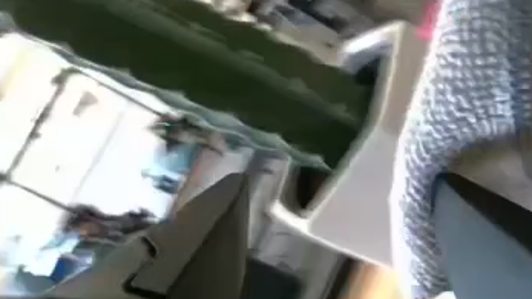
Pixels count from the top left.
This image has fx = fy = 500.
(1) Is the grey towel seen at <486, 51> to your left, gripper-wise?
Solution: No
